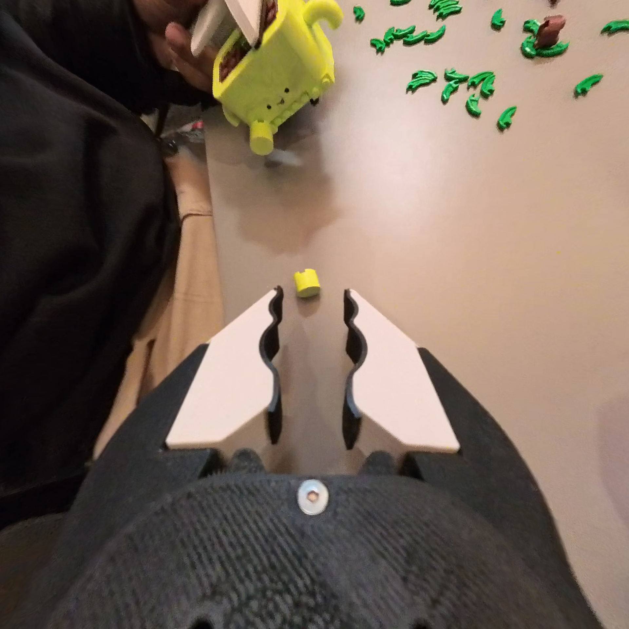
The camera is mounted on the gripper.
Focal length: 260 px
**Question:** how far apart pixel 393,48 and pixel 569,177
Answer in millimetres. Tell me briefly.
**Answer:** Roughly 177 millimetres.

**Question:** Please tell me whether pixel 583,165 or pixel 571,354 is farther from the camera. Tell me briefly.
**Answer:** Pixel 583,165 sits farther back.

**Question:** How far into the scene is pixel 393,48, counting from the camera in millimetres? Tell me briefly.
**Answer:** Around 222 millimetres.

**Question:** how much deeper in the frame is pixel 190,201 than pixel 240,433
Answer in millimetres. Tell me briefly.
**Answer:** About 187 millimetres further away.

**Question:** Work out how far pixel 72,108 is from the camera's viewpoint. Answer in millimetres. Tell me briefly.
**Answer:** Around 199 millimetres.

